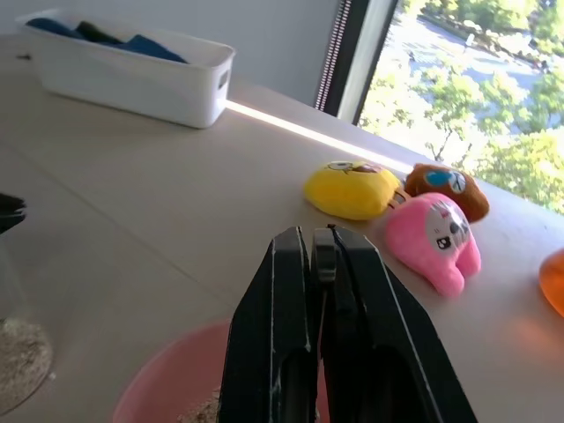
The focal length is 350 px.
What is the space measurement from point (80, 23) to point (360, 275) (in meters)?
0.574

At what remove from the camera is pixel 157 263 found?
11.55 inches

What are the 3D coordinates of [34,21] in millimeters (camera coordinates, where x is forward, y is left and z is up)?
(425, 299, 234)

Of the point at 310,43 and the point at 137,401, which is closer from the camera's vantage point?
the point at 137,401

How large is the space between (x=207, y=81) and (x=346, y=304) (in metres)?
0.424

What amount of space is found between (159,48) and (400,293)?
0.517 meters

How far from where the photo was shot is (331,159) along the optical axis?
501mm

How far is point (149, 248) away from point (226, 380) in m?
0.271

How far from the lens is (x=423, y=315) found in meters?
0.063

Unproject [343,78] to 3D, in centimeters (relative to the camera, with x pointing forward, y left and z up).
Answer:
(83.6, -15.9, 31.8)

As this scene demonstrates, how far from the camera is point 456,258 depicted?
30.9 cm

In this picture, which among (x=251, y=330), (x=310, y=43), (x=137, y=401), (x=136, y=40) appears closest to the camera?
(x=251, y=330)

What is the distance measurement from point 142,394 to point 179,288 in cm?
11.0

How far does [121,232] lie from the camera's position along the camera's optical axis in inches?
12.40

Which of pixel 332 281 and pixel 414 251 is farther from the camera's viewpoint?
pixel 414 251

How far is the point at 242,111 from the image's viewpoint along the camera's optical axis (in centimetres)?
57.8

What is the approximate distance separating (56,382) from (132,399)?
7.2 centimetres

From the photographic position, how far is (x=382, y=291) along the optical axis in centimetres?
6.5

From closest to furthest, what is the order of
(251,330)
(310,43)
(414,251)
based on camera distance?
(251,330) → (414,251) → (310,43)

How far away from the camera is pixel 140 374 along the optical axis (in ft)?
0.571

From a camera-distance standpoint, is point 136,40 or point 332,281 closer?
point 332,281

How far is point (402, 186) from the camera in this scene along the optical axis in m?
0.394

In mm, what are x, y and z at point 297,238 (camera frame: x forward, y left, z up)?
(83, -5, -7)
